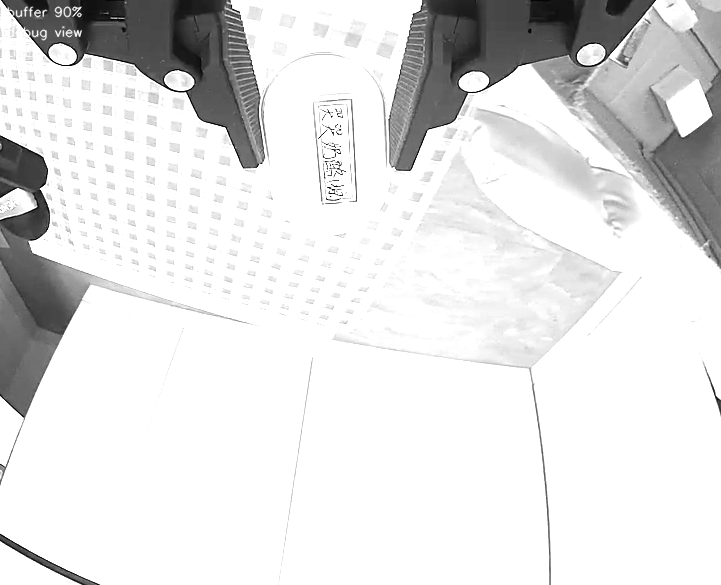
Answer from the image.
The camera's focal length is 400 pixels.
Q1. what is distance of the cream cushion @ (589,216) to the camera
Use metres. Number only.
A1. 0.343

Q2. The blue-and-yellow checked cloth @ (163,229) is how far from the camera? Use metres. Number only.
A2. 0.467

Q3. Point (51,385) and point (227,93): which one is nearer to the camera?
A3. point (227,93)

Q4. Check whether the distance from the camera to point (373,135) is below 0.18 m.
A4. Yes

